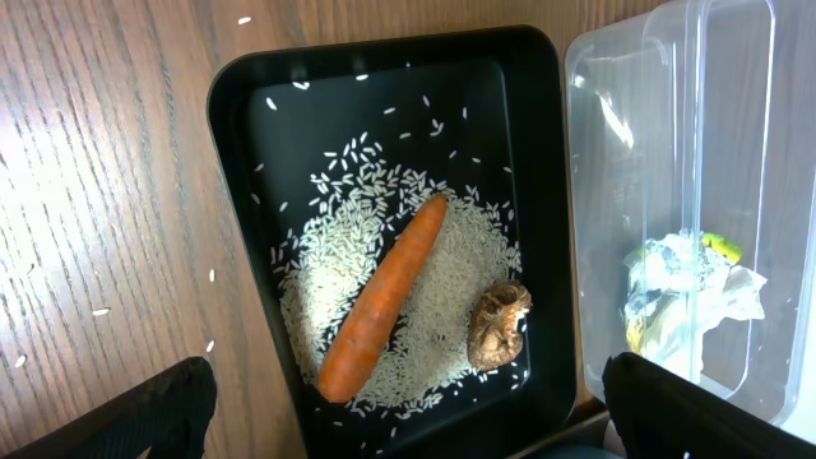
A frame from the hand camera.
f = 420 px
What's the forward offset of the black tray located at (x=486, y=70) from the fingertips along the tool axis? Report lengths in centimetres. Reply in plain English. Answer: Depth-wise, along the approach, the black tray located at (x=486, y=70) lies in front of the fingers by 20.5 cm.
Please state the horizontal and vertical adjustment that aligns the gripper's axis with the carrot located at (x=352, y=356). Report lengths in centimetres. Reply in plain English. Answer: Aligning the claw with the carrot located at (x=352, y=356) in the tool frame takes 3.3 cm left and 9.5 cm down.
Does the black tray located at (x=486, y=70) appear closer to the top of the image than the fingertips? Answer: Yes.
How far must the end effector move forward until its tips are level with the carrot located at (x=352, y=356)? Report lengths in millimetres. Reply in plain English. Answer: To be level with the carrot located at (x=352, y=356), the gripper must still advance 108 mm.
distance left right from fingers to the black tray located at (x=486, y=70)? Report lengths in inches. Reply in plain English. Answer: For the fingers to line up with the black tray located at (x=486, y=70), the hand should shift 1.9 in right.
